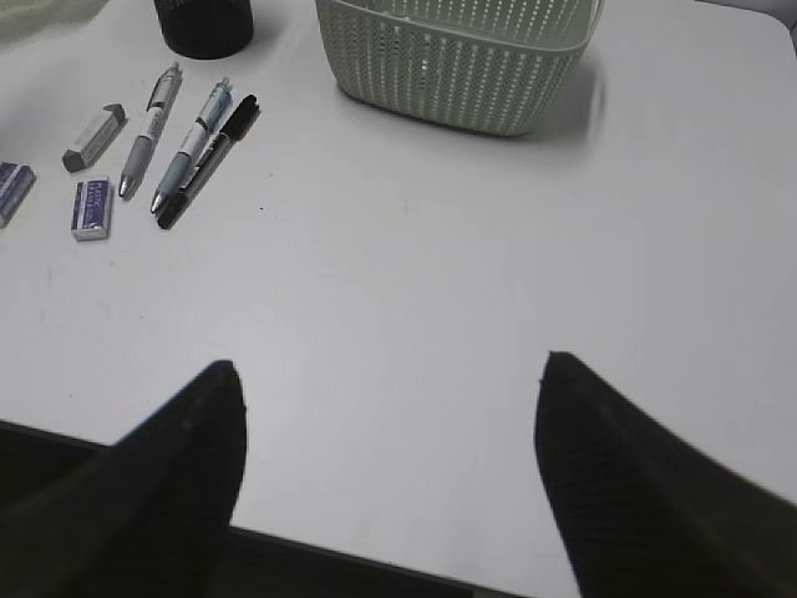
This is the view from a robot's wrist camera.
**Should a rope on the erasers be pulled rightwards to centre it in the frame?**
yes

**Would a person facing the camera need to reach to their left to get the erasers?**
no

